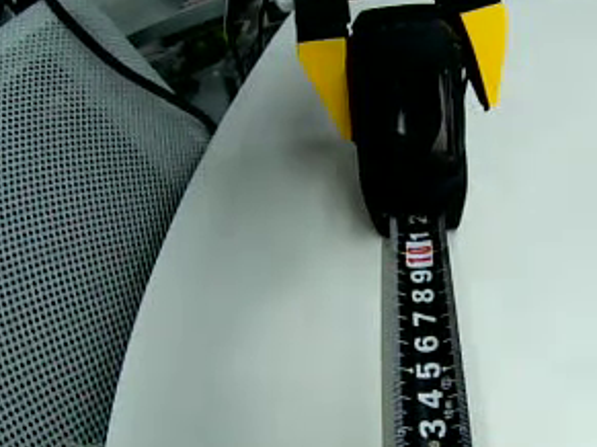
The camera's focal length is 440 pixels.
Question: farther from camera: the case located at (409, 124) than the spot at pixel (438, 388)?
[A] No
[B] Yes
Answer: B

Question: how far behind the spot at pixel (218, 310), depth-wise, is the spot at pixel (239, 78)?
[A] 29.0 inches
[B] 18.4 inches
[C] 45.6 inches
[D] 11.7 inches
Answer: C

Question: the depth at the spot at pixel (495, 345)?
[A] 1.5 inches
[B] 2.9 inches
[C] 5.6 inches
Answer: C

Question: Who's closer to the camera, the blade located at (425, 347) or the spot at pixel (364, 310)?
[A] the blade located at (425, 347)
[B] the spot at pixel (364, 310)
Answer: A

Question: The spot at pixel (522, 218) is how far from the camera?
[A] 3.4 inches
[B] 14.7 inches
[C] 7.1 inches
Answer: C

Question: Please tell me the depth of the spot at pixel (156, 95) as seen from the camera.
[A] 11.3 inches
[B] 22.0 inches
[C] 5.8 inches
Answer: A

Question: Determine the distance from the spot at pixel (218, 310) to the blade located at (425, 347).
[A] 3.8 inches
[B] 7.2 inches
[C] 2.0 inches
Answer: A

